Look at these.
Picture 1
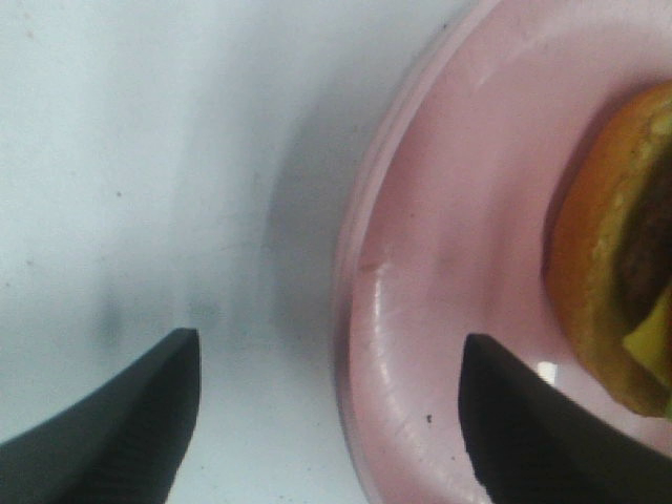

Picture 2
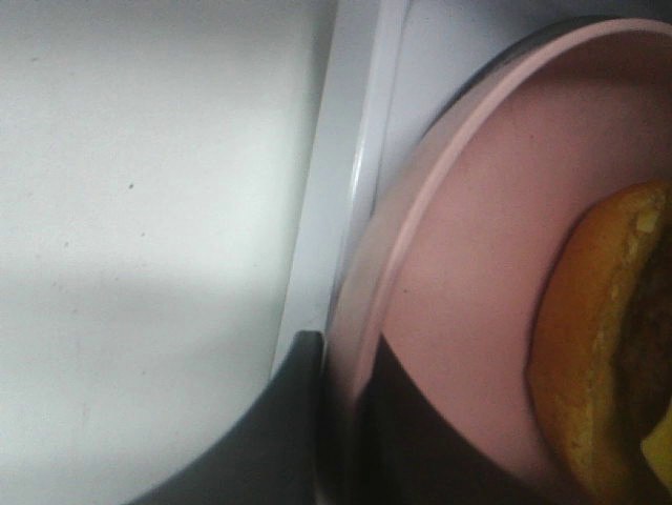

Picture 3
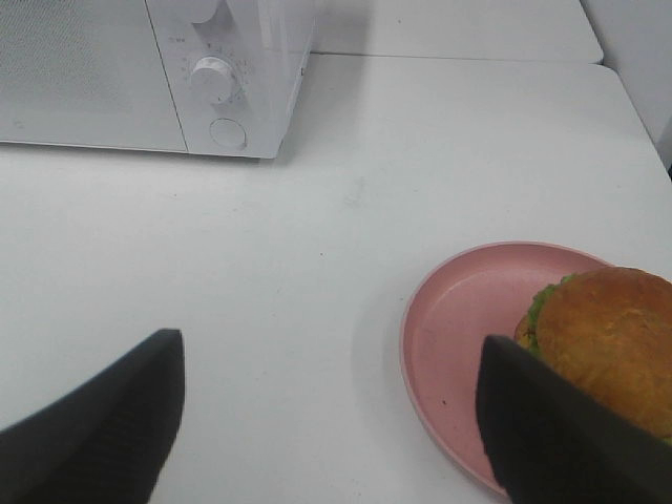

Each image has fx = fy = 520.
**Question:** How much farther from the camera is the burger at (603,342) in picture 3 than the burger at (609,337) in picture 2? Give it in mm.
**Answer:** 149 mm.

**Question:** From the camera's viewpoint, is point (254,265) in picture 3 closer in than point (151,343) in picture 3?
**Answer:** No.

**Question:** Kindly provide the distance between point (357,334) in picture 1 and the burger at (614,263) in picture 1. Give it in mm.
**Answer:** About 68 mm.

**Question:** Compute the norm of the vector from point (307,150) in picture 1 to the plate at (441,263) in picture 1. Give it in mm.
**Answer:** About 48 mm.

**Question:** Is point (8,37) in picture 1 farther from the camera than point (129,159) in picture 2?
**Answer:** No.

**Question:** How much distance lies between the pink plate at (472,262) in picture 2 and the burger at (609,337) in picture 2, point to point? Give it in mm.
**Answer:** About 43 mm.

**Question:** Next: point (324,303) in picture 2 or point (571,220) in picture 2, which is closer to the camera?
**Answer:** Point (324,303) in picture 2.

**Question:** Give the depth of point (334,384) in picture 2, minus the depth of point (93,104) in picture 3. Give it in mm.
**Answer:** -405 mm.

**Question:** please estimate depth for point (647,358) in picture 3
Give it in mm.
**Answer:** About 284 mm.

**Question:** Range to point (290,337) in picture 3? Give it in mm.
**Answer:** About 400 mm.

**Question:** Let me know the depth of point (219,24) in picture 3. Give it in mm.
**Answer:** About 433 mm.

